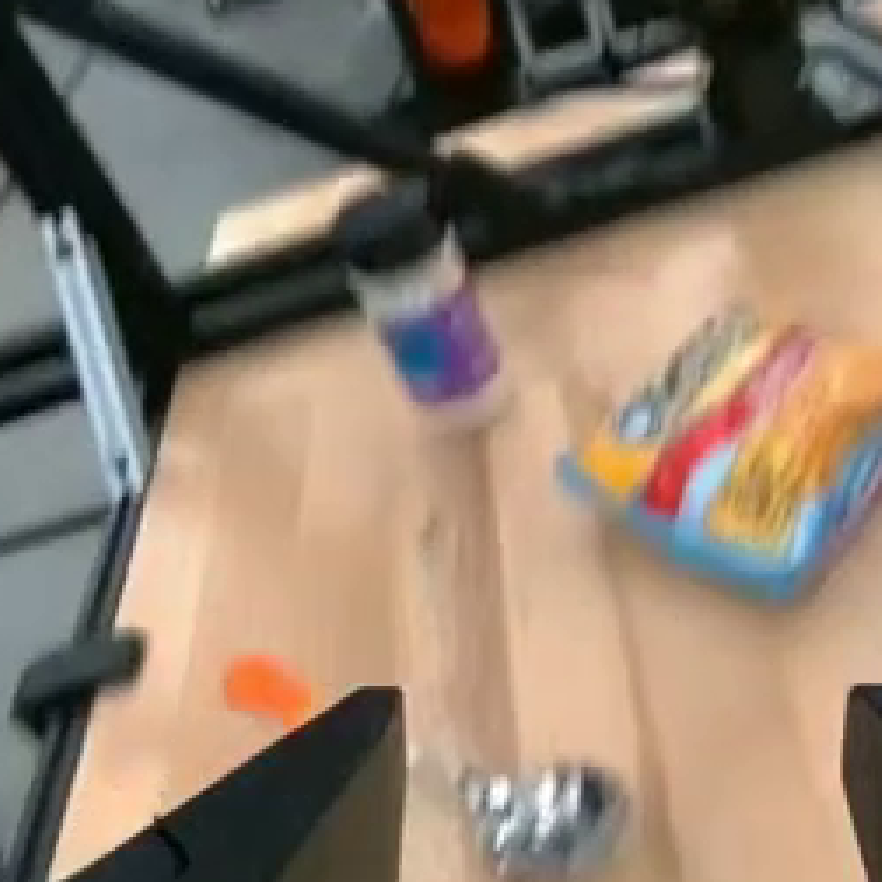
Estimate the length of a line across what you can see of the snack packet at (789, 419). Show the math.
True size: about 9.8 cm
Opposite edges: (694, 335), (878, 497)
Size in pixels = sqrt((878 - 694)^2 + (497 - 335)^2) = 245 px
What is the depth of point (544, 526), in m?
0.47
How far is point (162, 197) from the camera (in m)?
3.16
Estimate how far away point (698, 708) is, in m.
0.38
